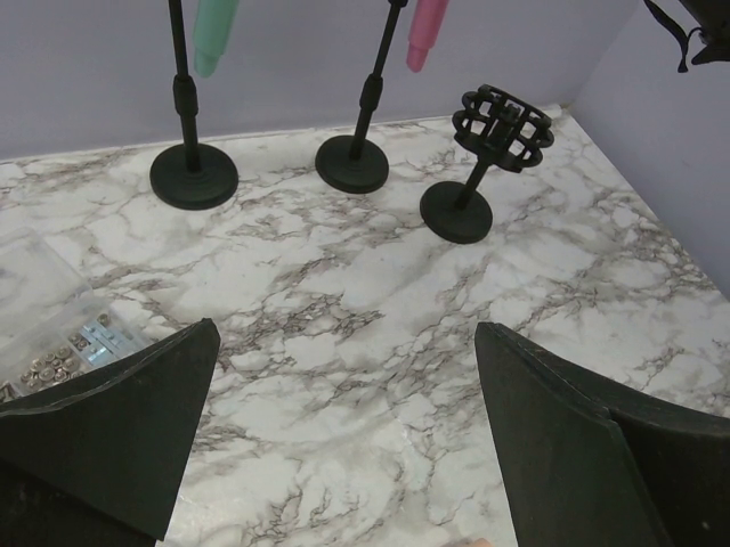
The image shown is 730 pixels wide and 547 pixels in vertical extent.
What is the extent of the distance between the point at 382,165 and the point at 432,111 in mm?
197

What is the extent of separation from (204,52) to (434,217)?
0.351 meters

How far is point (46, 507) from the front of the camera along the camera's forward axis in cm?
7.0

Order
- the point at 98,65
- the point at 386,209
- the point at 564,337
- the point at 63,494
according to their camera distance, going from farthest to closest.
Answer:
1. the point at 386,209
2. the point at 564,337
3. the point at 98,65
4. the point at 63,494

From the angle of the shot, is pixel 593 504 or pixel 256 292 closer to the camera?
pixel 593 504

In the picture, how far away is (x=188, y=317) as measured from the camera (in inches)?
19.29

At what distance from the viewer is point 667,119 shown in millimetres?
759

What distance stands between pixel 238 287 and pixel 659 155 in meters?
0.752

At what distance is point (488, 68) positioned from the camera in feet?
2.464

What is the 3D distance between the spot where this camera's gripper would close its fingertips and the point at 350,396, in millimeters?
352

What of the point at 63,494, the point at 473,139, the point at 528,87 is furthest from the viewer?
the point at 528,87

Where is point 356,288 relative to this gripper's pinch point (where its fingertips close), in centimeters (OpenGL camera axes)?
(-0.8, 0.6, -40.9)

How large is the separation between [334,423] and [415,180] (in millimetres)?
389

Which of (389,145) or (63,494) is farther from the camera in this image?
(389,145)

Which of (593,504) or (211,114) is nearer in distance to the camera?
(593,504)

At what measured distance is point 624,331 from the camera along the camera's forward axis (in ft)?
2.028

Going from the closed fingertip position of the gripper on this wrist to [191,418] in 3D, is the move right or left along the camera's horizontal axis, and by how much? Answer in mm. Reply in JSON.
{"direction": "left", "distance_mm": 44}

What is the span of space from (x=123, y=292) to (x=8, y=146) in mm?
251

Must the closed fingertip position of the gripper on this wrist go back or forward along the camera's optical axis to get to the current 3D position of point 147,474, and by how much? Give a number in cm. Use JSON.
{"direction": "back", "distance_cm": 4.7}

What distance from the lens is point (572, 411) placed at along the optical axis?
8.2 centimetres

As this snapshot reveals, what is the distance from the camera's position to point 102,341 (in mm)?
450

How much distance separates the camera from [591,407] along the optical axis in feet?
0.258

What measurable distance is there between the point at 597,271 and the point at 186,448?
67.4 cm

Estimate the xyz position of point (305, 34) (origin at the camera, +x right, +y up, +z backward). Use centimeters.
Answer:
(-8.2, 31.8, -57.6)

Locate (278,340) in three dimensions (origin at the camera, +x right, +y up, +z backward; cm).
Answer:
(-10.0, -6.8, -49.9)

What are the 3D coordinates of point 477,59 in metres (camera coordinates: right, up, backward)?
(0.178, 0.358, -0.724)

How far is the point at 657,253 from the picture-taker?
2.368 feet
